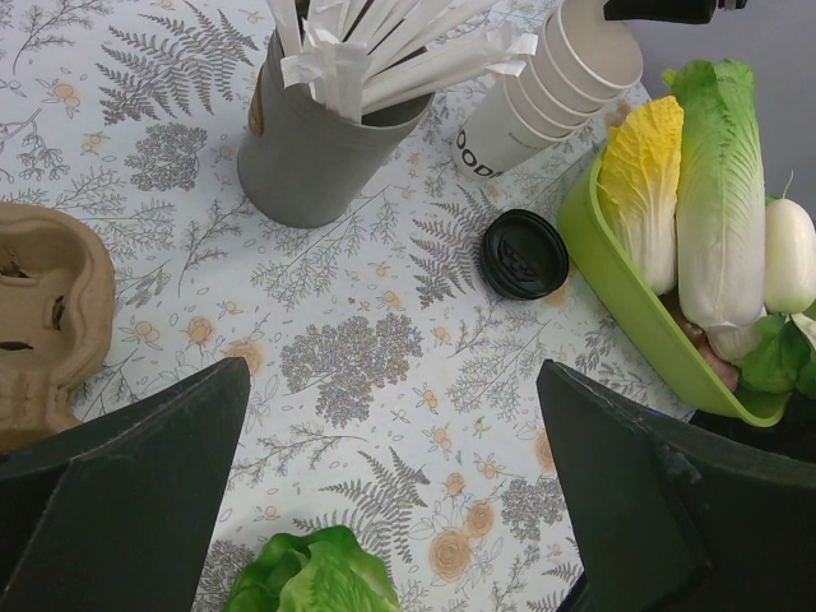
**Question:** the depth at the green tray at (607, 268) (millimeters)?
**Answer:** 517

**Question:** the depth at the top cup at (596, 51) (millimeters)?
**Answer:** 411

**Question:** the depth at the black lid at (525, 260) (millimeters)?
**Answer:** 508

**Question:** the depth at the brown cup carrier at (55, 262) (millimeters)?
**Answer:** 302

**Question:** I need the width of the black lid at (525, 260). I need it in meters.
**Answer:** 0.091

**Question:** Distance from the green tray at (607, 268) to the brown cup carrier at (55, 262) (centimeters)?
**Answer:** 47.8

